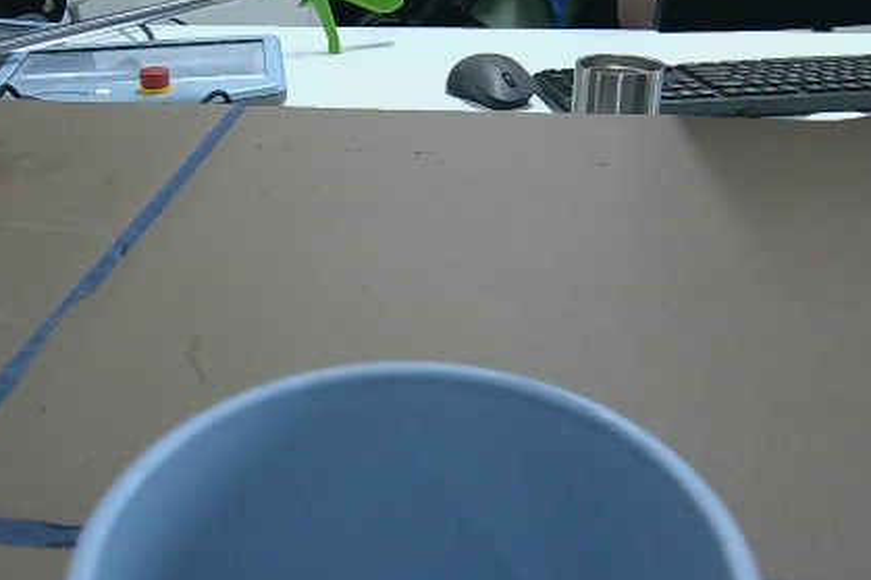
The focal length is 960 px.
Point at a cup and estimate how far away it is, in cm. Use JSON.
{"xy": [379, 554], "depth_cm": 15.3}
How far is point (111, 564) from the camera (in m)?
0.12
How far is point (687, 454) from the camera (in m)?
0.29
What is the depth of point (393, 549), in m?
0.15
